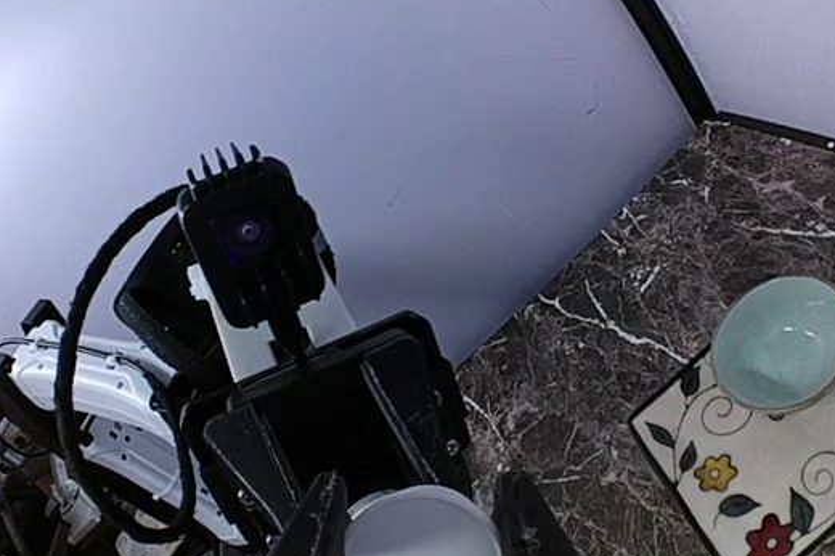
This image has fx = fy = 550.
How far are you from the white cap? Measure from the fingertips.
0.6 inches
